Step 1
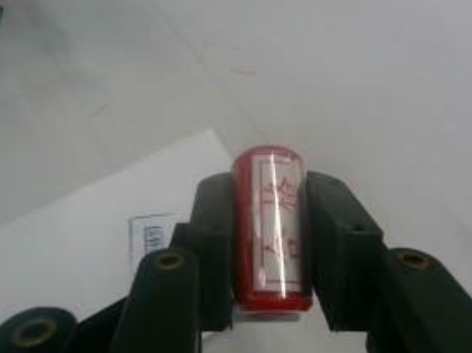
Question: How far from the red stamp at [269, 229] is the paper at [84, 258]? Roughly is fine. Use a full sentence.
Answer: A string stretched from the paper at [84, 258] to the red stamp at [269, 229] would measure 13 centimeters.

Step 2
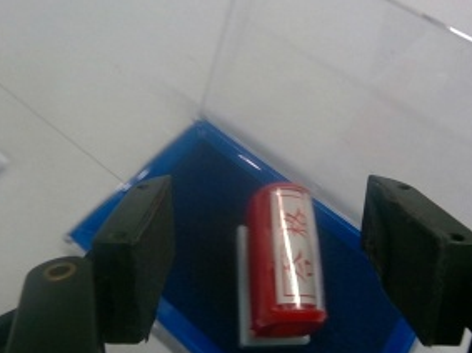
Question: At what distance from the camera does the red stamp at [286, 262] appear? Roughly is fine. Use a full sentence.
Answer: The image puts the red stamp at [286, 262] at a depth of 12 centimeters.

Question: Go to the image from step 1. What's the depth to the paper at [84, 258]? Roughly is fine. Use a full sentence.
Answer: Seen from the camera, the paper at [84, 258] lies at a depth of 19 centimeters.

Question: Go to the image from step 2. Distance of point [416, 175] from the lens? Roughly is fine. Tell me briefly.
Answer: The image puts point [416, 175] at a depth of 19 centimeters.

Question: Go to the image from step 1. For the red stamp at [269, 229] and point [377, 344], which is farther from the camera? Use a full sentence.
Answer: Comparing the red stamp at [269, 229] with point [377, 344], the object at greater depth is the red stamp at [269, 229].

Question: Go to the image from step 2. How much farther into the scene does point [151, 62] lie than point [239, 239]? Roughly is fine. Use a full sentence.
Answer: Compared with point [239, 239], point [151, 62] is farther from the lens by 7 centimeters.

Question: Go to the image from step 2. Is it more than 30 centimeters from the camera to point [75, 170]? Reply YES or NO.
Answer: NO

